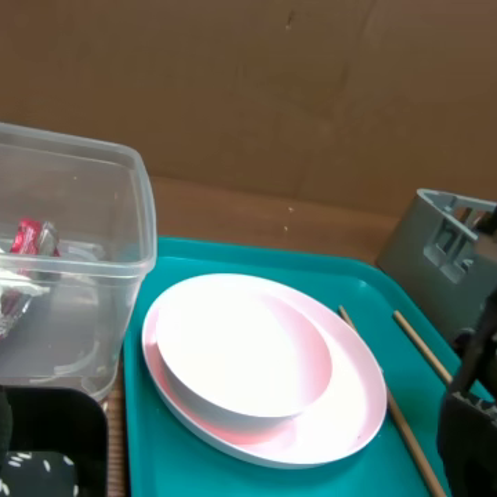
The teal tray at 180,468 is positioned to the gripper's left.
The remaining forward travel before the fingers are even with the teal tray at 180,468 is 11 cm.
